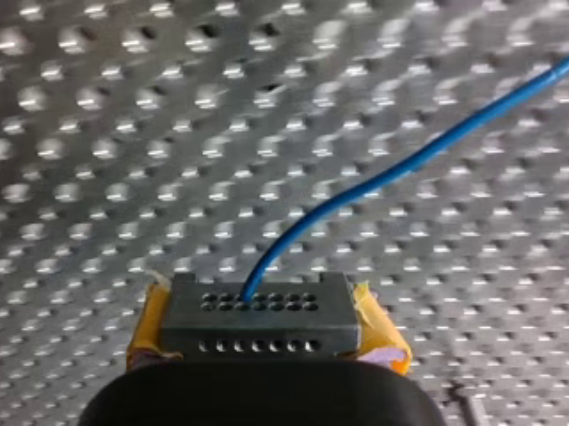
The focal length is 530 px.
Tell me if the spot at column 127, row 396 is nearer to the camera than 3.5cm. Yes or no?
no

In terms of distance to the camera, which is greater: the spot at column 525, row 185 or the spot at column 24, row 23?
the spot at column 525, row 185

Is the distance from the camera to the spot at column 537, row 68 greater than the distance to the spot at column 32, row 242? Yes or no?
no

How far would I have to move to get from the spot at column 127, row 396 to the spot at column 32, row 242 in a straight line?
16.9cm

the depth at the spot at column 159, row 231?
21.9cm

